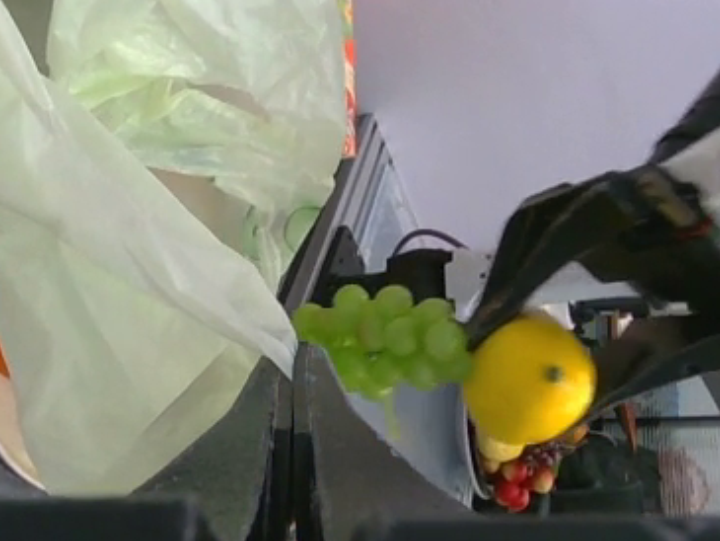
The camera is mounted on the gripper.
> Camera-to-pixel [707, 488] range (inches)? Format: JSON
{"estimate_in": 169.8}
> Depth comparison between pixel [624, 267] and pixel [527, 480]: which is farther? Format: JSON
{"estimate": "pixel [527, 480]"}
> what is the distance from camera to pixel [419, 407] minus the distance to pixel [539, 429]
Report lengths in inches. Format: JSON
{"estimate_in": 27.0}
> Estimate the camera's range to pixel [709, 192]. Report lengths in inches. Format: JSON
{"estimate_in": 11.0}
> Estimate how far from the lens pixel [618, 476] is. Report lengths in inches. Format: JSON
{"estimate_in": 149.2}
> What is the direct line distance between pixel [618, 476] and pixel [709, 192] (inches)? Format: JSON
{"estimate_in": 150.3}
> Taking depth into account, what's the distance between pixel [527, 480] and pixel [624, 267] (inches)? Format: JSON
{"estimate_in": 35.3}
